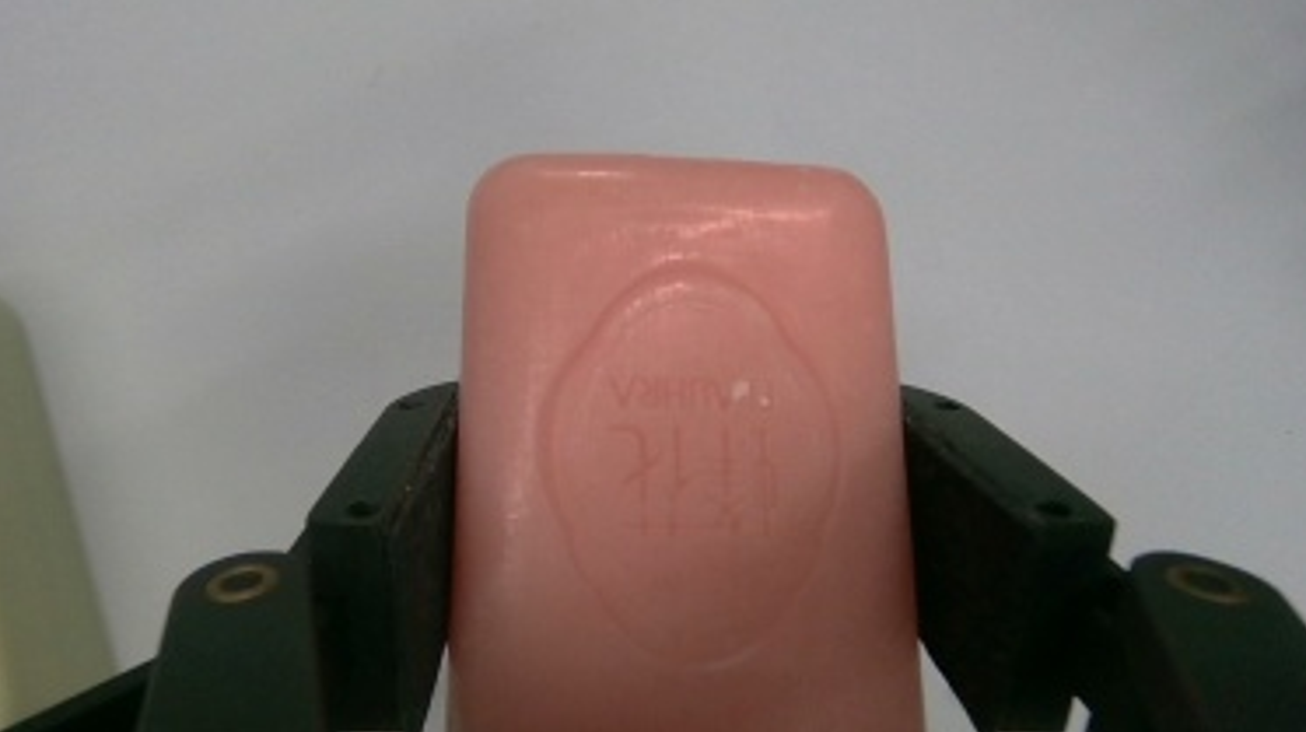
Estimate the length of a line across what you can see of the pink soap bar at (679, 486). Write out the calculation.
True size ≈ 4.9 cm
Opposite edges: (460, 486), (905, 486)
Apparent size = 905 − 460 = 445 px
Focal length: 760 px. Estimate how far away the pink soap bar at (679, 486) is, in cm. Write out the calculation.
Depth = focal length × true size ÷ apparent size = 760 × 4.9 ÷ 445 = 8.4 cm
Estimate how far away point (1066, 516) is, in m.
0.069
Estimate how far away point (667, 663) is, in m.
0.078
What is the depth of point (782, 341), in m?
0.084
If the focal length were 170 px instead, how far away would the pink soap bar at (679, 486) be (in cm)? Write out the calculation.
Depth = focal length × true size ÷ apparent size = 170 × 4.9 ÷ 445 = 1.9 cm
